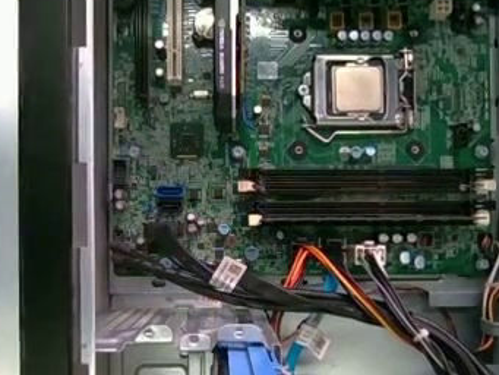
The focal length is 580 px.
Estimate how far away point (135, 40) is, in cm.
36.8
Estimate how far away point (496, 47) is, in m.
0.380
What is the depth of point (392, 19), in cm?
37.0
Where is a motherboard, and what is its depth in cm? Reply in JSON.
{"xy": [300, 59], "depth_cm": 37.1}
